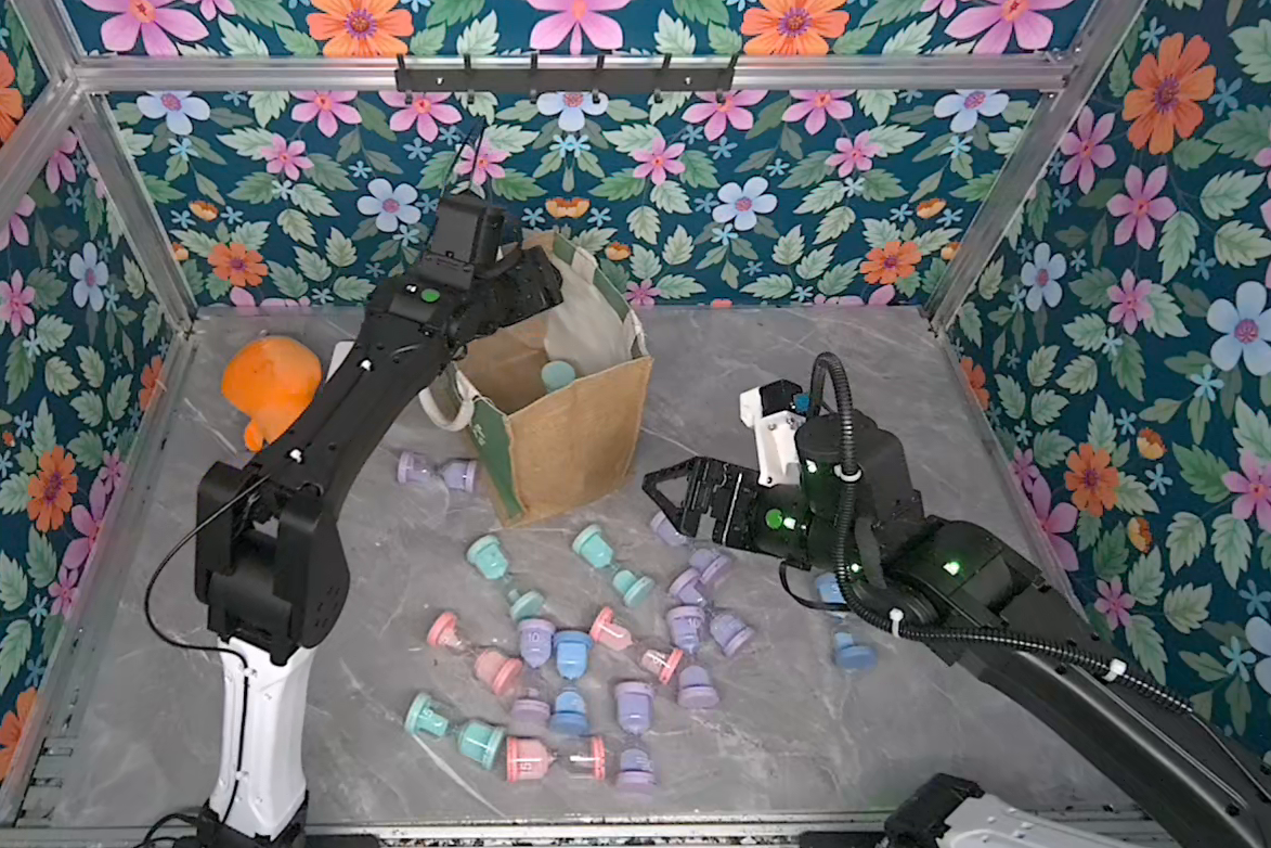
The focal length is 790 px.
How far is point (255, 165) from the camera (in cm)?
106.7
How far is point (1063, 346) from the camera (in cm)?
100.5
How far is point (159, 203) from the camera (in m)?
1.112
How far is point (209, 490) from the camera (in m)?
0.533
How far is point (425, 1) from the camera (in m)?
0.897
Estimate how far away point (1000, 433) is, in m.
1.138
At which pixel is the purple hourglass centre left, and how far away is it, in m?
(534, 636), 0.870 m
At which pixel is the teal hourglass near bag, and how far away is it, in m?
(526, 605), 0.891 m
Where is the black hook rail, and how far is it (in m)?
(601, 80), 0.934 m
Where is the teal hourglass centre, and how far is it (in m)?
(589, 541), 0.952 m
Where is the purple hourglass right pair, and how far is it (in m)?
(733, 636), 0.872 m
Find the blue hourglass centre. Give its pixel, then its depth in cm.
(571, 647), 87.7 cm
